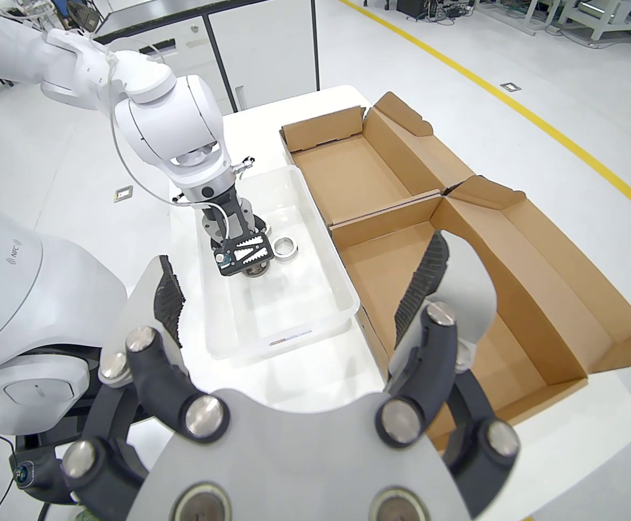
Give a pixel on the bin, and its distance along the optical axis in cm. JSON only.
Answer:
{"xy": [319, 284], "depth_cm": 45.3}

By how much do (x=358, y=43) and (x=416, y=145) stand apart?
277.2 centimetres

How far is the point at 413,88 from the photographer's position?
1.98 metres

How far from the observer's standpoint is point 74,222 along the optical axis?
1430 millimetres

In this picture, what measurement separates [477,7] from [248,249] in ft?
14.70

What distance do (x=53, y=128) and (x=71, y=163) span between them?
2.587 ft

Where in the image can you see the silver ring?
(286, 249)

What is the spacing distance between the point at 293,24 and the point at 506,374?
1149 mm

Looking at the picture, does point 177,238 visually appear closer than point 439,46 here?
Yes

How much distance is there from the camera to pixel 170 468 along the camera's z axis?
5.4 cm

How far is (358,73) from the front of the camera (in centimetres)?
216.7

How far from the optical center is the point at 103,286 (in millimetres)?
439

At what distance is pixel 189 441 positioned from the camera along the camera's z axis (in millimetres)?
57

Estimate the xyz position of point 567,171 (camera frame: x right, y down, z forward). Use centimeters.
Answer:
(145.9, -50.5, 142.1)

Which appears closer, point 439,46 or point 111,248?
point 111,248

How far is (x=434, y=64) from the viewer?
7.048 ft

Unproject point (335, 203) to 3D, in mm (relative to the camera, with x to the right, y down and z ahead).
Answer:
(37, -120, 542)

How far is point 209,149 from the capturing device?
0.31 meters

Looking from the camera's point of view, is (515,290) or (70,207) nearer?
(515,290)
